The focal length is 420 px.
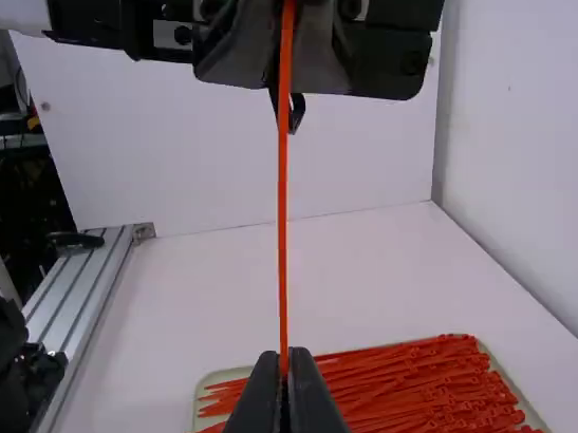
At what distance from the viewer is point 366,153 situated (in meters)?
0.860

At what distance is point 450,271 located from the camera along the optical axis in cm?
69.0

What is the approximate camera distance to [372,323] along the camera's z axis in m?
0.592

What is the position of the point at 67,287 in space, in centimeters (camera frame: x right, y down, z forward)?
(-36.5, 11.7, 67.4)

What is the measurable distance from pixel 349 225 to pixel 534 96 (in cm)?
39.4

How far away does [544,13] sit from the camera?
571mm

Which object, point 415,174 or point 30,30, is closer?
point 30,30

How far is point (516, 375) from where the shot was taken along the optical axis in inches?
19.49

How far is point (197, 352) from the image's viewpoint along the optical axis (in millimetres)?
567

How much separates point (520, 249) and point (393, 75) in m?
0.644

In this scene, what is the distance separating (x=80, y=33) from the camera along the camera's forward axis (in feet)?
0.649

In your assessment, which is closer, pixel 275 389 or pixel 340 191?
pixel 275 389

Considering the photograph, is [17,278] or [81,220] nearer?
[81,220]

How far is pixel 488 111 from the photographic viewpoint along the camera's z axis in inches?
28.50

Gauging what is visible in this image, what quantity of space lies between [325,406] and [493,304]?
0.629 metres

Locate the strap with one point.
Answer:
[282,227]

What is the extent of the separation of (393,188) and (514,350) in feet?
1.455

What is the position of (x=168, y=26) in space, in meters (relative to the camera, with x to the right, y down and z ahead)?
(-0.039, -0.062, 0.135)
